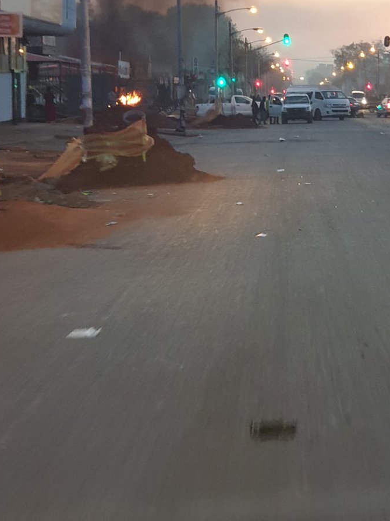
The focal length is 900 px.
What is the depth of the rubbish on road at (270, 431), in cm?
440.2
